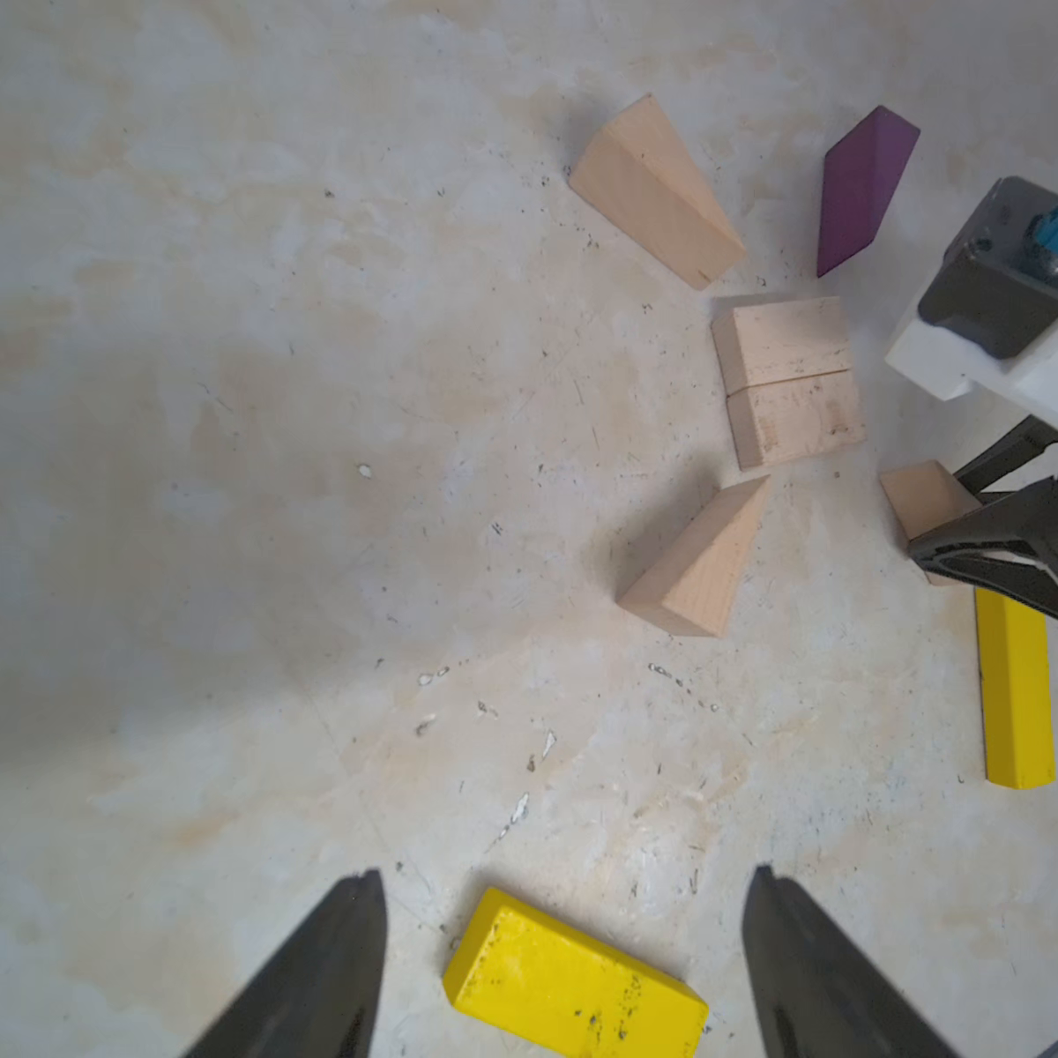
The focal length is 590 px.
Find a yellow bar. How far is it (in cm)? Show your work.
Position in the image: (1008, 626)
Endpoints: (983, 690), (1049, 685)
Apparent size = sqrt((1049 - 983)^2 + (690 - 685)^2) = 66 px
Actual size ≈ 3.0 cm
Depth = focal length * actual size / apparent size = 590 * 3.0 / 66 = 26.8 cm
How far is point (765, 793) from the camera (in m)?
0.233
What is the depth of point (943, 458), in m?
0.287
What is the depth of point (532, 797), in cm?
19.6
